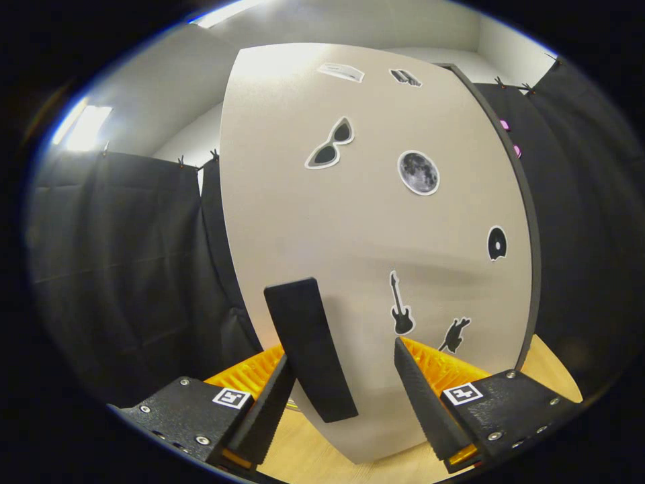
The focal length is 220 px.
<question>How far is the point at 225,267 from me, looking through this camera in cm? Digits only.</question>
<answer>95.7</answer>
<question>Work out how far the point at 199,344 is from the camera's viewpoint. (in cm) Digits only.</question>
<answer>80.7</answer>
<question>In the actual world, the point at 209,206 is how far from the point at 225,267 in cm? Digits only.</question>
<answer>35.6</answer>
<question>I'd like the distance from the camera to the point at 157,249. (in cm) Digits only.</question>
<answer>78.6</answer>
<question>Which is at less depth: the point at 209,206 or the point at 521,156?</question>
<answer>point at 521,156</answer>
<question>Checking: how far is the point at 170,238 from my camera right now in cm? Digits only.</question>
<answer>86.4</answer>
